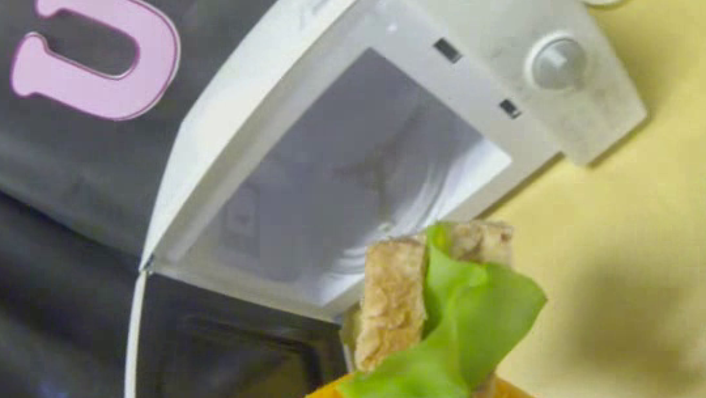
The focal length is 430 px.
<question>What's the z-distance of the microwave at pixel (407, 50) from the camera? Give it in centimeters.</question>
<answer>24.4</answer>
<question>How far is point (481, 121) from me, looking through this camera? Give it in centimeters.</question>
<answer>30.0</answer>
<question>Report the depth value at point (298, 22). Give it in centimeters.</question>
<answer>28.9</answer>
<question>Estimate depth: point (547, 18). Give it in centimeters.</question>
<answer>20.5</answer>
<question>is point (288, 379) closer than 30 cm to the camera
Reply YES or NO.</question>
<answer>NO</answer>
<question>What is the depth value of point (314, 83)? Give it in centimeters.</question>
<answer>25.4</answer>
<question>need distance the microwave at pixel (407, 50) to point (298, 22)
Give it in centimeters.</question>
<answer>9.8</answer>
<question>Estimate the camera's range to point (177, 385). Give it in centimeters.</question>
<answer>29.3</answer>
